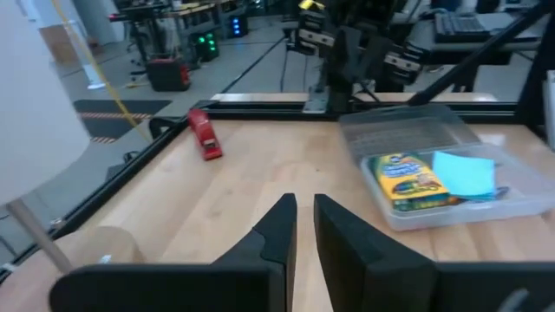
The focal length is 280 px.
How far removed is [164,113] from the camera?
3045 millimetres

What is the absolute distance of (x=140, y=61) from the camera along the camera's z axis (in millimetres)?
4613

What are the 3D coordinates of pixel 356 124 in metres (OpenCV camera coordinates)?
(0.153, -0.068, 0.558)

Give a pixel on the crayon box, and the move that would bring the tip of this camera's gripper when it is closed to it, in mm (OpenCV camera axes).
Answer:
[408, 179], offset (160, 9, 260)

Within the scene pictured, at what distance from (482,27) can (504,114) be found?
0.487 m

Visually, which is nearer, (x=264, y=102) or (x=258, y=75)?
(x=264, y=102)

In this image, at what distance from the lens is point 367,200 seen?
0.408 metres

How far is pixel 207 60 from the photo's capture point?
15.146 feet

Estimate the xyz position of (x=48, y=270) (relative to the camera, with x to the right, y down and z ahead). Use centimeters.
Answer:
(-25.8, 12.6, 31.1)

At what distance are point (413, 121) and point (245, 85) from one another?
3.018 meters

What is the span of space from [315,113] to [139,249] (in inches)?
17.31

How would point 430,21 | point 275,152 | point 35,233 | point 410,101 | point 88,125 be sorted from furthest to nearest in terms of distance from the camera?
point 88,125
point 430,21
point 410,101
point 275,152
point 35,233

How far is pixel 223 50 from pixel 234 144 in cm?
514.3

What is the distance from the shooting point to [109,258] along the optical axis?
0.319m

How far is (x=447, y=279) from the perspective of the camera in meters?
0.035

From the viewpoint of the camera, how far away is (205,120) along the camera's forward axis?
22.39 inches

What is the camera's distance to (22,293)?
0.953 feet

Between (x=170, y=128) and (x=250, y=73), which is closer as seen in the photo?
(x=170, y=128)
